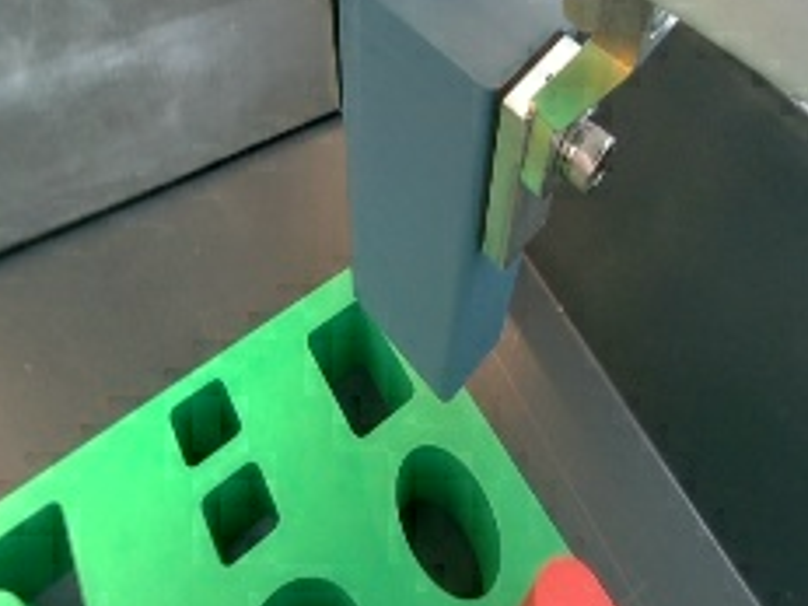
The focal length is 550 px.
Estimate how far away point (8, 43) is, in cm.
35.4
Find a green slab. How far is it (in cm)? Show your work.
Location: (152, 513)
Opposite edges: (22, 488), (526, 488)
Size in pixels = 526 - 22 = 504 px
Actual size: about 22.2 cm
Depth = focal length * actual size / size in pixels = 550 * 22.2 / 504 = 24.2 cm
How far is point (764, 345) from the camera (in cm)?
25.7
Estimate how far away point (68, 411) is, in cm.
30.8
